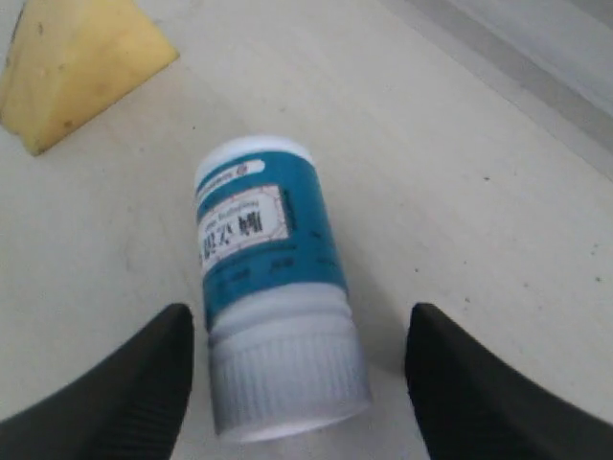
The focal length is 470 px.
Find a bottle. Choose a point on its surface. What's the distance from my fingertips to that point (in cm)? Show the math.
Where the fingertips would meet: pixel (301, 335), depth ≈ 12.0 cm
Bottle: pixel (288, 364), depth ≈ 9.7 cm
Ahead = object depth - fingertip depth = 9.7 - 12.0 = -2.3 cm
Right of the fingertips ≈ -0.3 cm
Down from the fingertips ≈ 0.0 cm
Straight-line distance = √(ahead² + right² + down²) = √((-2.3)² + (-0.3)² + 0.0²) = 2.3 cm
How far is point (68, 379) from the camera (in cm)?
13.8
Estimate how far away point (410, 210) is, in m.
0.16
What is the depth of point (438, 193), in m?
0.16
